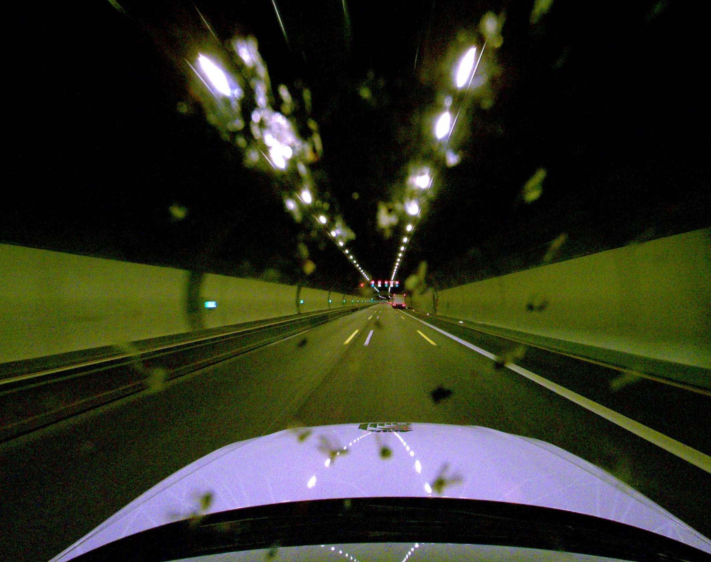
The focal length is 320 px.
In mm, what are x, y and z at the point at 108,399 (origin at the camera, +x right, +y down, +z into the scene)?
(-3852, 1843, 5333)

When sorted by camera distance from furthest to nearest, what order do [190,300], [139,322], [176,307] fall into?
[190,300] → [176,307] → [139,322]

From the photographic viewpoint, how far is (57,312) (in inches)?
411

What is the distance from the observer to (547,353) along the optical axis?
9.03m

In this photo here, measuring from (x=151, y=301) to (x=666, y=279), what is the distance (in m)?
17.7

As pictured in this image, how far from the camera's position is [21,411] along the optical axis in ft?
13.7

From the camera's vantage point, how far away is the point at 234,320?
21310 millimetres

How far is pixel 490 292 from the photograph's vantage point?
21014mm

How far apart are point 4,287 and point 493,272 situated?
67.1ft

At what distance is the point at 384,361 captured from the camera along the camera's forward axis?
8142 mm

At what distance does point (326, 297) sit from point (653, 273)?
157 feet

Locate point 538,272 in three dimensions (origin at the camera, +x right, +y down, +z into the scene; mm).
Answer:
(8203, -376, 13953)

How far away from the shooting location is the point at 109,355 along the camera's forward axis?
10117 mm

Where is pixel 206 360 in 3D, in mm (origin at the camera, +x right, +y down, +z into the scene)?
(-3629, 1933, 8220)

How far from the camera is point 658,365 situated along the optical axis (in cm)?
659

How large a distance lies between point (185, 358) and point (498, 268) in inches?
652

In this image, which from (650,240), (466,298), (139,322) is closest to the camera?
(650,240)

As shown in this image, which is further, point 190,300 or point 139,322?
point 190,300

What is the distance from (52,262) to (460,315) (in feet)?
86.1

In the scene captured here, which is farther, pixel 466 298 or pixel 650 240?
pixel 466 298

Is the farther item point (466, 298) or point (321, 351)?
point (466, 298)

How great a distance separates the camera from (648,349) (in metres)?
7.78

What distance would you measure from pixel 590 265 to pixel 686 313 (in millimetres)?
3599
